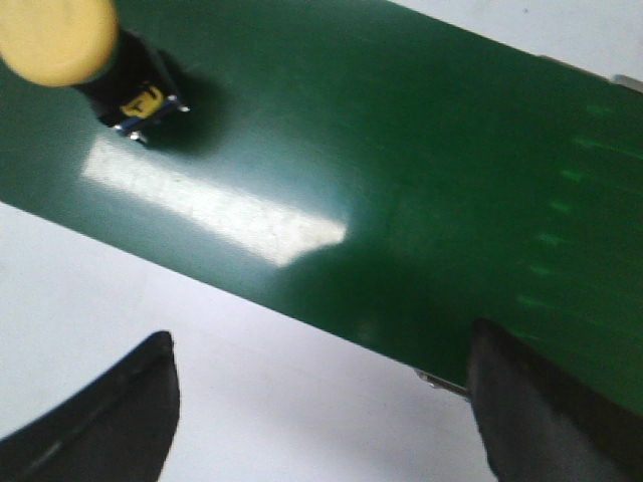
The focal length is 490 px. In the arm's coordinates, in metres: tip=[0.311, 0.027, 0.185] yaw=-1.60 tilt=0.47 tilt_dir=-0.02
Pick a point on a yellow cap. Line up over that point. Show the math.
Yellow cap: pixel (56, 42)
Where the gripper would land: (330, 327)
Gap right in the picture ≈ -0.075 m
Gap up in the picture ≈ 0.088 m
Picture right, in the arm's axes = (cos(yaw), sin(yaw)) = (cos(-1.60), sin(-1.60)) = (-0.029, -1.000)
Picture up, in the arm's axes = (-sin(yaw), cos(yaw)) = (1.000, -0.029)
Move = gap right · picture right + gap up · picture up = -0.075 · (-0.029, -1.000) + 0.088 · (1.000, -0.029) = (0.090, 0.072) m
Goal = tip + move = (0.311, 0.027) + (0.090, 0.072) = (0.401, 0.099) m
Distance to move = √(0.090² + 0.072²) = 0.115 m
Lined up before moving (within 0.02 m)? 0.115 ≥ 0.02, so no
